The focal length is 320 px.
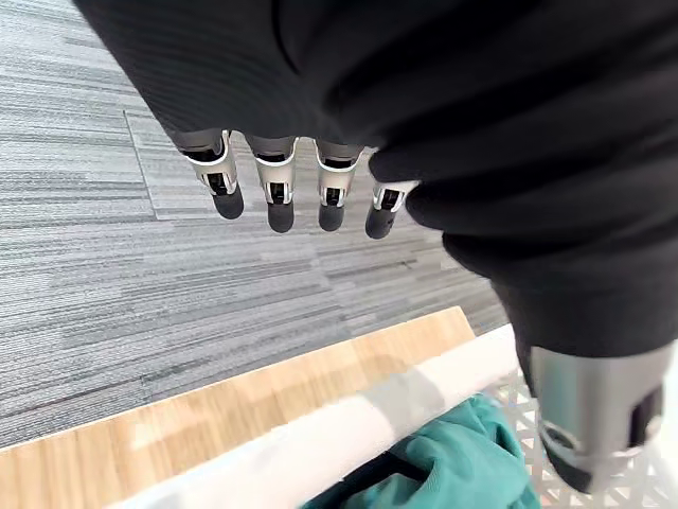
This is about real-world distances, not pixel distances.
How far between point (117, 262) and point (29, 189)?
7.79 inches

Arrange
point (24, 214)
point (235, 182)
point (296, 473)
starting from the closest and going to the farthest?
point (296, 473), point (235, 182), point (24, 214)

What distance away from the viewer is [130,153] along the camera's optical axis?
0.678 meters

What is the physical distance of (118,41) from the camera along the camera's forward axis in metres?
0.062

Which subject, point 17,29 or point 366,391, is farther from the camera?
point 17,29

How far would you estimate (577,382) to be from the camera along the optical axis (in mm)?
60

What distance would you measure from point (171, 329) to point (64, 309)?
0.158 m

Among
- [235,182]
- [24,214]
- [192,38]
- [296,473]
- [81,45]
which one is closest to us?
[192,38]

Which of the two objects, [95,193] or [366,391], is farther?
[95,193]

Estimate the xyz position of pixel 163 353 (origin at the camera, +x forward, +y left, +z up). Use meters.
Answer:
(0.551, 0.319, -0.155)

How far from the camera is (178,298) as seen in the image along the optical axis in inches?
23.66

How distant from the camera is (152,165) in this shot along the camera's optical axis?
0.688 metres

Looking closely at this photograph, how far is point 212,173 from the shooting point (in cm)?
13.9

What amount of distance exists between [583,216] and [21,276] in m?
0.718

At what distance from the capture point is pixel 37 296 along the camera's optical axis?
0.500m

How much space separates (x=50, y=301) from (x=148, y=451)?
0.560m

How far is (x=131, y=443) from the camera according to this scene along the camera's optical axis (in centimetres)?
11.6

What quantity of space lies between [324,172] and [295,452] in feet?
0.444

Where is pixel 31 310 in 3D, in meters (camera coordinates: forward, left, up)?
(0.489, 0.491, -0.071)

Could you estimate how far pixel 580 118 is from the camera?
40 millimetres

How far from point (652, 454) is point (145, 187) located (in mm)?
803

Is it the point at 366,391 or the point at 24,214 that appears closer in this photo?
the point at 366,391

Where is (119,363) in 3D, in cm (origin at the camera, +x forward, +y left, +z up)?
(51.5, 37.0, -16.0)
